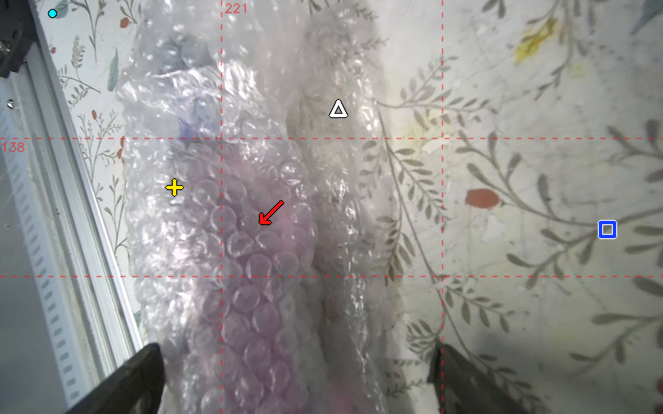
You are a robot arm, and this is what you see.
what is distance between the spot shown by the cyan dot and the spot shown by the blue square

approximately 38.6 cm

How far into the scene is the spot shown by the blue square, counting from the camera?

approximately 10.1 cm

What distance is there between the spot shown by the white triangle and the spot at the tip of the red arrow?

approximately 6.4 cm

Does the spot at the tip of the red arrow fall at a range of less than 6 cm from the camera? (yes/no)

no

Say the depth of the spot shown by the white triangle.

approximately 12.9 cm

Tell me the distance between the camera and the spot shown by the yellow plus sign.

approximately 9.4 cm

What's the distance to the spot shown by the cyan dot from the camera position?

approximately 20.9 cm

